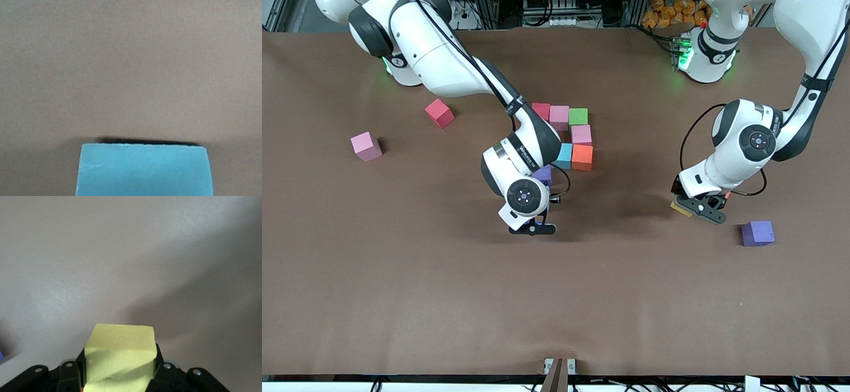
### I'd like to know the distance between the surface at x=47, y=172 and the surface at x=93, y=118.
About 41 millimetres.

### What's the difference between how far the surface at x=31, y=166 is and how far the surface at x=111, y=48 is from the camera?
About 28 millimetres further away.

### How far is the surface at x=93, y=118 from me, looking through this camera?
Its depth is about 178 millimetres.

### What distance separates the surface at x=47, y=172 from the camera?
Somewhere near 193 millimetres.

